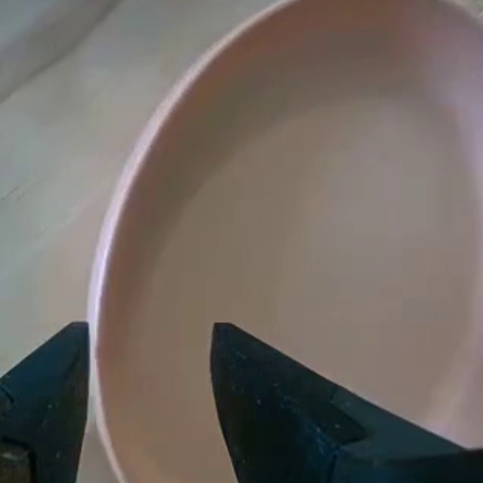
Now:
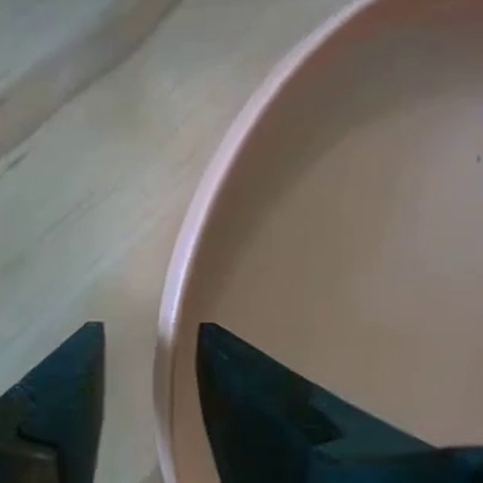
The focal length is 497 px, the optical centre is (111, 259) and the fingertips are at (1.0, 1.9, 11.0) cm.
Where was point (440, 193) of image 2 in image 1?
[347, 186]
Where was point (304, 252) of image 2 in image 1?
[221, 236]
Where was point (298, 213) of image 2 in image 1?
[215, 199]
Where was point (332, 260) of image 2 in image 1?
[247, 244]
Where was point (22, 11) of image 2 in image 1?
out of view
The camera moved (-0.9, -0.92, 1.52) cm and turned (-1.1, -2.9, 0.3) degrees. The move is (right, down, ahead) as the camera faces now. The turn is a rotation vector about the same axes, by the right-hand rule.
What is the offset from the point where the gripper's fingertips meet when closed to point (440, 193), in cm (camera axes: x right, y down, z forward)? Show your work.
Same point in image 1: (347, 186)
Lens distortion: small
Corrected for the turn = (347, 186) rotated by (1.1, 2.9, -0.3) degrees = (379, 173)
Disparity in x = 379 − 440 = -61 px
Pixels from centre = 379 − 111 = 268 px
Depth = (focal length × move right − pixels from centre × move ahead) / disparity = (497 × (-0.9) − 268 × 1.52) / (-61) = (-447.3 − 407.36) / (-61) = -854.66 / (-61) = 14.0 cm
Right of the camera = (x − centre x) × depth / focal length = (440 − 111) × 14.0 / 497 = 9.3 cm
Down from the camera = (y − centre y) × depth / focal length = (193 − 259) × 14.0 / 497 = -1.9 cm
From the fingertips = (right, down, depth) − fingertips = (9.3, -1.9, 14.0) − (1.0, 1.9, 11.0) = (8.3, -3.8, 3.0) cm
Between the fingers? no
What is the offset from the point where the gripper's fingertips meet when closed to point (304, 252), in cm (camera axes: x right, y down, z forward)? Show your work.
Same point in image 1: (221, 236)
Lens distortion: small
Corrected for the turn = (221, 236) rotated by (1.1, 2.9, -0.3) degrees = (248, 225)
Disparity in x = 248 − 304 = -56 px
Pixels from centre = 248 − 111 = 137 px
Depth = (focal length × move right − pixels from centre × move ahead) / disparity = (497 × (-0.9) − 137 × 1.52) / (-56) = (-447.3 − 208.24) / (-56) = -655.54 / (-56) = 11.7 cm
Right of the camera = (x − centre x) × depth / focal length = (304 − 111) × 11.7 / 497 = 4.5 cm
Down from the camera = (y − centre y) × depth / focal length = (252 − 259) × 11.7 / 497 = -0.2 cm
From the fingertips = (right, down, depth) − fingertips = (4.5, -0.2, 11.7) − (1.0, 1.9, 11.0) = (3.5, -2.1, 0.7) cm
Between the fingers? maybe
